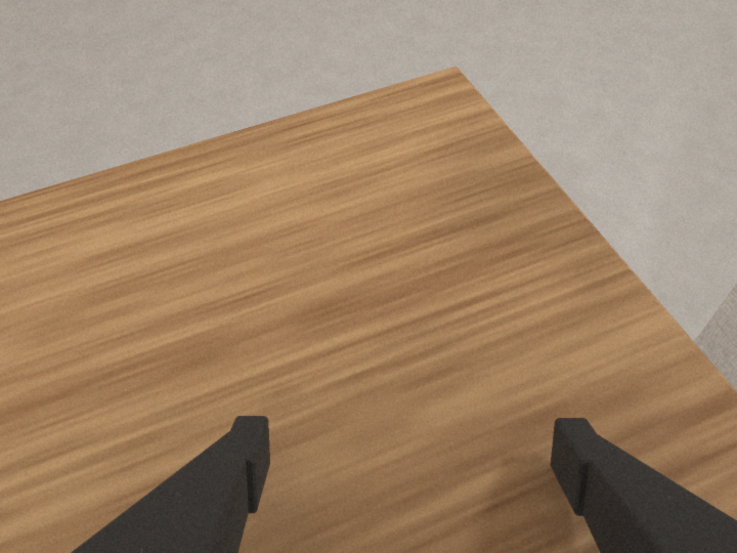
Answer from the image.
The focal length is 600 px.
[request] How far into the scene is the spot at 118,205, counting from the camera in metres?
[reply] 0.20 metres
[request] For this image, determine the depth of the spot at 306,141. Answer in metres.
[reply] 0.21 metres
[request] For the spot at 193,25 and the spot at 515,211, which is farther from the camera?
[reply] the spot at 193,25
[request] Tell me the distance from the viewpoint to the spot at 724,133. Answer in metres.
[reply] 1.53 metres
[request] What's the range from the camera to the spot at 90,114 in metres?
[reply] 1.74 metres
